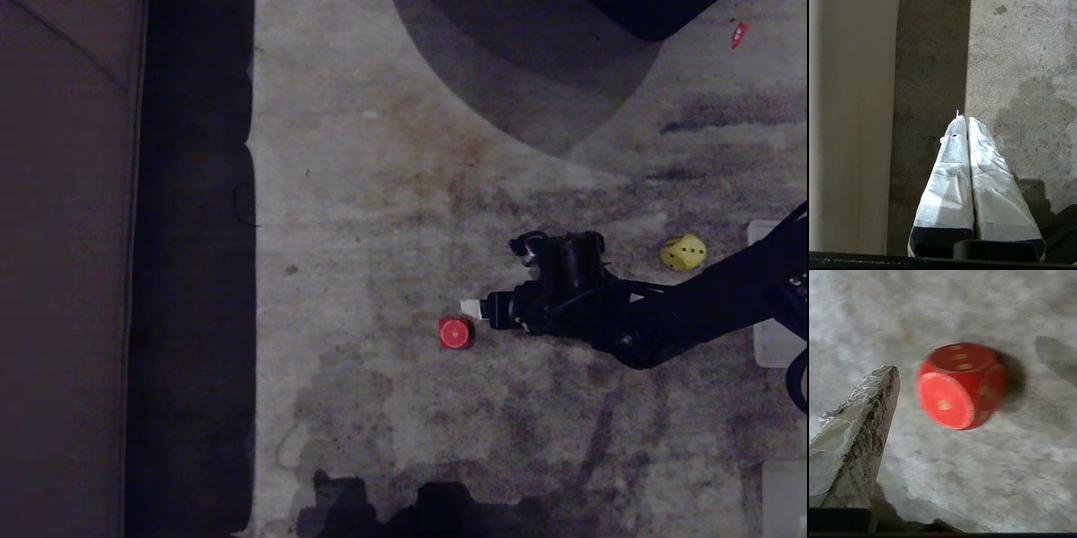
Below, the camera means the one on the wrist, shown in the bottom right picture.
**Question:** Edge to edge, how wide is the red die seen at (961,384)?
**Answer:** 6.4 cm.

